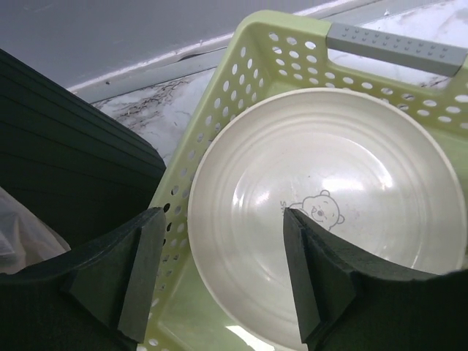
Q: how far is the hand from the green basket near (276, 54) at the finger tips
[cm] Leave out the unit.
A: 15.3
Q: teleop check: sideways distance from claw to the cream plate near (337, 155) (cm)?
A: 9.2 to the right
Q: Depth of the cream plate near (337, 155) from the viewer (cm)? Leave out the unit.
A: 24.0
